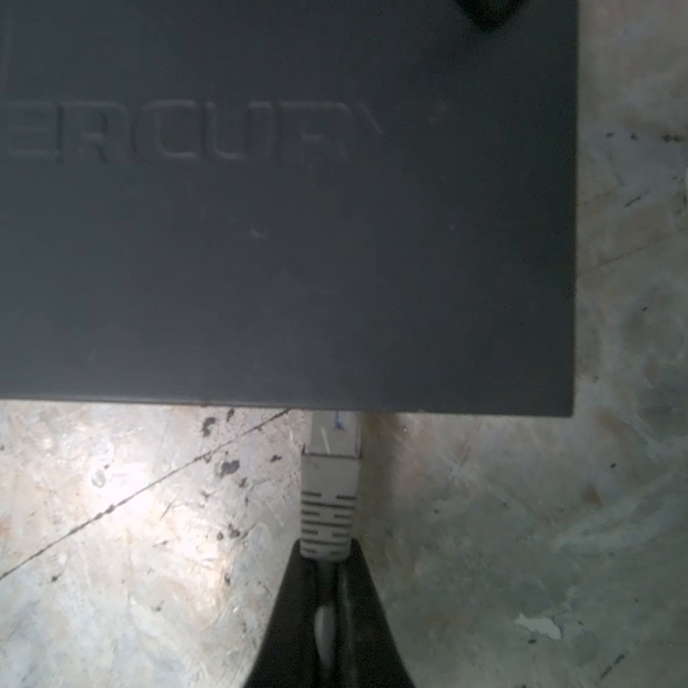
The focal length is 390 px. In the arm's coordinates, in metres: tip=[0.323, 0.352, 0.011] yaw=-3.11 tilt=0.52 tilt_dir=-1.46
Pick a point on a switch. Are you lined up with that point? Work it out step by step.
Switch: pixel (176, 238)
Going straight down, the gripper lands at: (320, 551)
Error right in the picture ≈ -0.028 m
Error up in the picture ≈ 0.069 m
Picture right, in the arm's axes = (cos(yaw), sin(yaw)) = (cos(-3.11), sin(-3.11)) = (-1.000, -0.032)
Picture up, in the arm's axes = (-sin(yaw), cos(yaw)) = (0.032, -1.000)
Move = error right × picture right + error up × picture up = -0.028 × (-1.000, -0.032) + 0.069 × (0.032, -1.000) = (0.030, -0.068) m
Target = tip + move = (0.323, 0.352) + (0.030, -0.068) = (0.353, 0.284) m
Length of the move = √(0.030² + (-0.068)²) = 0.074 m
Lined up (within 0.02 m)? 0.074 ≥ 0.02, so no
